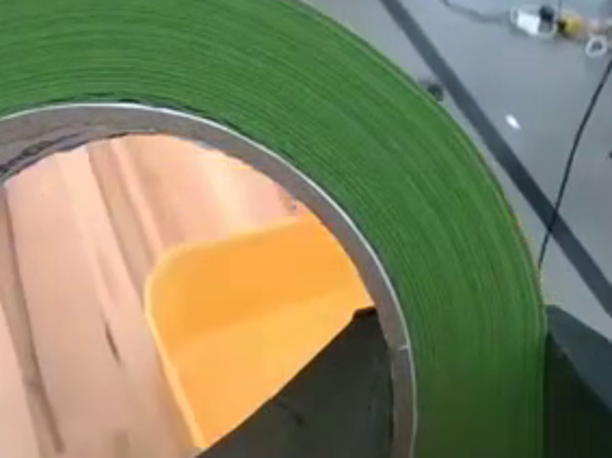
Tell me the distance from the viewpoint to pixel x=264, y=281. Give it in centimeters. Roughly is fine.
It's roughly 41 cm from the lens.
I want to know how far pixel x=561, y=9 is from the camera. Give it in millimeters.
2486 mm, roughly.
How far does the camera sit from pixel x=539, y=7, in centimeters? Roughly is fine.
246 cm, roughly.
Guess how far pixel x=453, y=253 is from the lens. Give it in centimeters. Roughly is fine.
It's about 9 cm away.
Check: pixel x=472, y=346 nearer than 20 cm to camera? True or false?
true
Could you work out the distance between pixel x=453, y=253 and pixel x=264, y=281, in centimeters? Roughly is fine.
That's roughly 32 cm.
